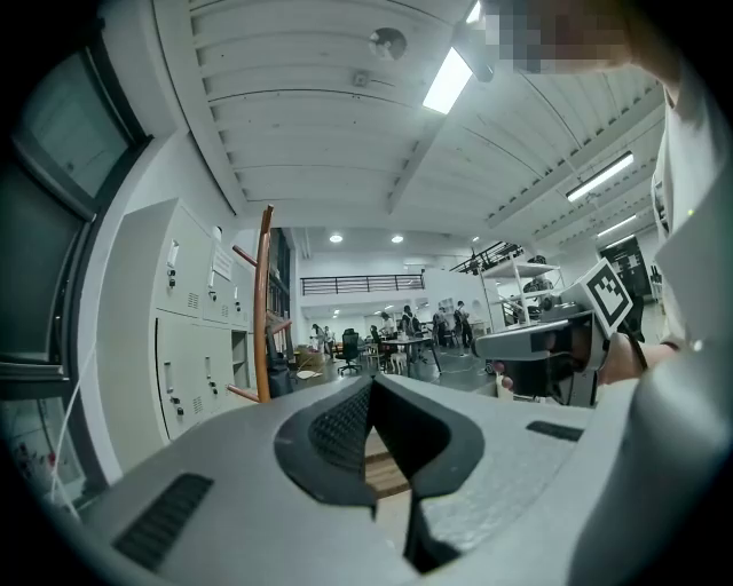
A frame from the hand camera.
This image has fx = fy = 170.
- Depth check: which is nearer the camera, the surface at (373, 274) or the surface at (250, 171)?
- The surface at (250, 171)
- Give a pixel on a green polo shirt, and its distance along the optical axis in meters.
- I don't see any green polo shirt in this image.
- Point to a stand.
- (262, 300)
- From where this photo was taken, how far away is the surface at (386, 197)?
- About 2.09 m
